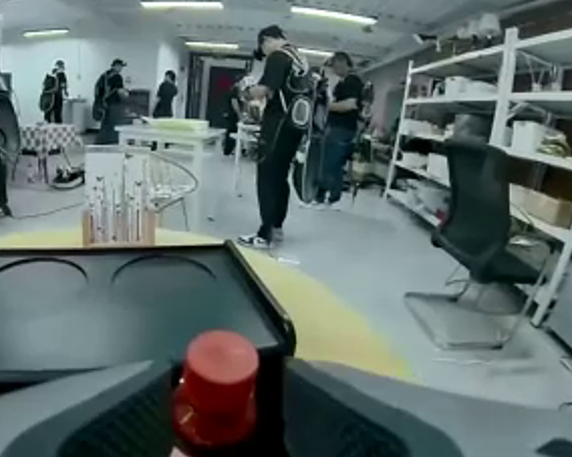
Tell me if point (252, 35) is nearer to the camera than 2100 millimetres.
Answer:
nope
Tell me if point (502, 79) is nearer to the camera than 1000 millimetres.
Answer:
nope
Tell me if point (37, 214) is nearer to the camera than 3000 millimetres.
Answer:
yep
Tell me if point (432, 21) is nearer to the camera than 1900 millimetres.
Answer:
nope
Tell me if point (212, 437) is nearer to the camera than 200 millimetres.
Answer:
yep
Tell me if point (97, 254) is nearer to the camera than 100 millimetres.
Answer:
nope
